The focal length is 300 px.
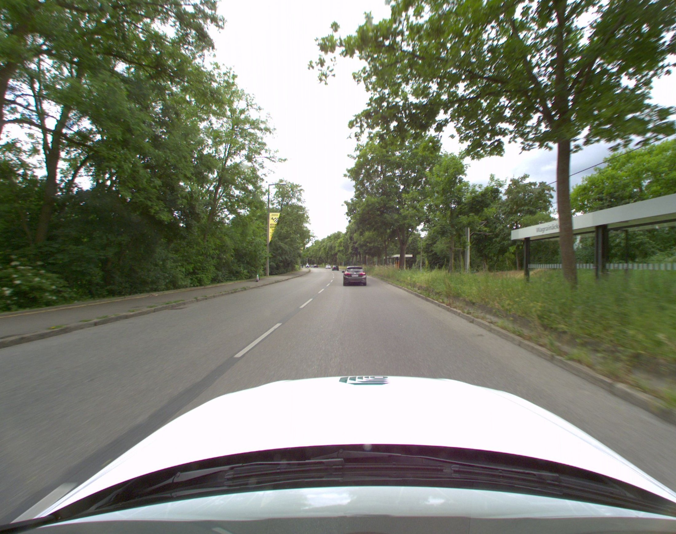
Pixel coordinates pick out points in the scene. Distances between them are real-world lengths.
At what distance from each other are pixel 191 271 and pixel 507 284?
1712cm

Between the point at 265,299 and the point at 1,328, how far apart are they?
8139 mm

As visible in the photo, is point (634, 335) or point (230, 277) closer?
point (634, 335)

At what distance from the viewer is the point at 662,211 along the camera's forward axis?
624 cm

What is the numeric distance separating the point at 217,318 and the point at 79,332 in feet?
10.0

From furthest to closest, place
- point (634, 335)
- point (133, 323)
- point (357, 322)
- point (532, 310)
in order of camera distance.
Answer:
point (133, 323)
point (357, 322)
point (532, 310)
point (634, 335)

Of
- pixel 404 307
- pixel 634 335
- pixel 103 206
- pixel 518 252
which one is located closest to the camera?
pixel 634 335

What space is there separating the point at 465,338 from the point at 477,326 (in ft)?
4.47

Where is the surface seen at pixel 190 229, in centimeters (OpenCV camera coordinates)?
(-675, -172, 1427)

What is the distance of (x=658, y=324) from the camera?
12.0ft

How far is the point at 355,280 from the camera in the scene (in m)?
21.5

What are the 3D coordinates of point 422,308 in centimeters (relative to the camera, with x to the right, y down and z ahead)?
(300, 143, 1023)

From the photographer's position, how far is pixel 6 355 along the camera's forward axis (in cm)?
595

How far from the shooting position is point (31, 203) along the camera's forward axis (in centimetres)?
1258

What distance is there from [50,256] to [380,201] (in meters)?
21.0

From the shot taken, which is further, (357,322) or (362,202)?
(362,202)

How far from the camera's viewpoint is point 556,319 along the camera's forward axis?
5005 millimetres

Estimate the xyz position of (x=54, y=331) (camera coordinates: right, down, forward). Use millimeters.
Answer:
(-6504, 1455, 7432)

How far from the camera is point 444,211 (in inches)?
647

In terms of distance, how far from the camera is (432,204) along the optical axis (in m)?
14.2

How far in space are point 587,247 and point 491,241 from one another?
1466 centimetres

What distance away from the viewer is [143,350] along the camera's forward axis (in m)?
5.99

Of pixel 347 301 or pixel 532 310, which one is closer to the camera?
pixel 532 310
